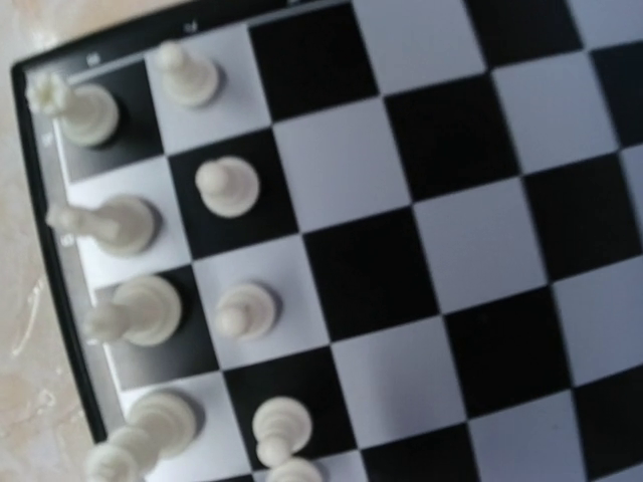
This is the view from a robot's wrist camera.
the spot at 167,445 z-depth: 13.2cm
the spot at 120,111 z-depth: 14.3cm
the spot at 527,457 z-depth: 13.6cm
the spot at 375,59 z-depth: 14.0cm
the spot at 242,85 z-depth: 14.2cm
